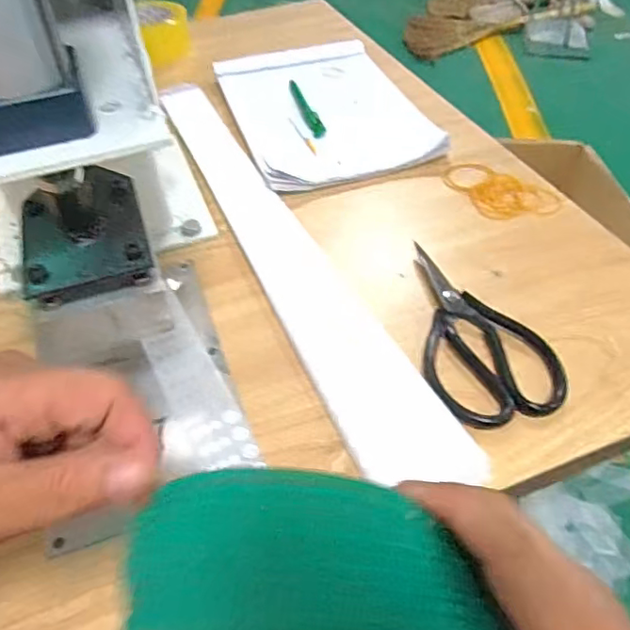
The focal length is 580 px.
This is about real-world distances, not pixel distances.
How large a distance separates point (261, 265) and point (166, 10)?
0.57m

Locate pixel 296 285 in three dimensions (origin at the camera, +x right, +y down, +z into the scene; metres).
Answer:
(-0.017, -0.026, 0.508)

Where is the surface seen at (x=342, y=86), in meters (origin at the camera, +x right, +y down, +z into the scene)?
(0.036, -0.302, 0.757)

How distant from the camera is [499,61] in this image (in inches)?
99.53

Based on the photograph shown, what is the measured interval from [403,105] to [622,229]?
808mm

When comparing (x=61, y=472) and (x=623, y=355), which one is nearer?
(x=61, y=472)

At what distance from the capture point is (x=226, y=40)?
3.001 feet

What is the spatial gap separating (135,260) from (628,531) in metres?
1.17

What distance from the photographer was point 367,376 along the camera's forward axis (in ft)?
1.43

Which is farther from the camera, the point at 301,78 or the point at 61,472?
the point at 301,78

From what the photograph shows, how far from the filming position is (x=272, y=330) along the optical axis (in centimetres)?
47.5

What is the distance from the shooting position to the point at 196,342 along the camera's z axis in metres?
0.48

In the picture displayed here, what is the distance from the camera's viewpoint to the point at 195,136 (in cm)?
67.0

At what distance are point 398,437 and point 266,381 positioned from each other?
10.8 cm

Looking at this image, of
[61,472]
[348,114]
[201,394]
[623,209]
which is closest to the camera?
[61,472]

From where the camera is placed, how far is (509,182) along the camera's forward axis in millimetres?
606

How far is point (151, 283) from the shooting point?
36.8 cm

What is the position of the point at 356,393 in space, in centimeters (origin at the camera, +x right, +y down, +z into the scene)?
(3.0, 5.7, 42.5)

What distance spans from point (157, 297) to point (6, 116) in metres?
0.14

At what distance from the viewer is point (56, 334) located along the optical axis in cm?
35.7

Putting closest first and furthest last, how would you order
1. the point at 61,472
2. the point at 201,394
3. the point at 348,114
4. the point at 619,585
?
the point at 61,472
the point at 201,394
the point at 348,114
the point at 619,585

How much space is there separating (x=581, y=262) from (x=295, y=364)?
277mm

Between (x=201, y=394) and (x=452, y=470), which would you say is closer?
(x=452, y=470)
